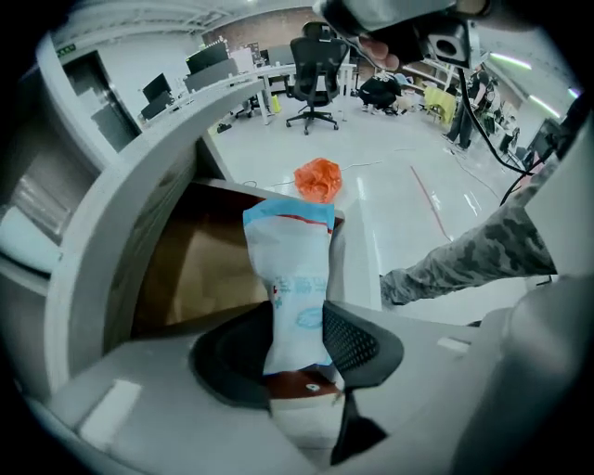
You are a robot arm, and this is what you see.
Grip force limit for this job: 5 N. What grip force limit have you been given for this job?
5 N

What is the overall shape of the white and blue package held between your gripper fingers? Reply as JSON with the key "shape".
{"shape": "roughly rectangular"}

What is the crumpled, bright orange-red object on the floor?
It looks like a crumpled plastic bag.

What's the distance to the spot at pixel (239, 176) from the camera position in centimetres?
Around 118.5 cm

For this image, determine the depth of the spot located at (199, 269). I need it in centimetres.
Around 13.9 cm

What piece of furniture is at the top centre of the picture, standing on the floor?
It is a black office chair on wheels.

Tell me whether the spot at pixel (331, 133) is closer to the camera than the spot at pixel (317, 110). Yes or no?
Yes

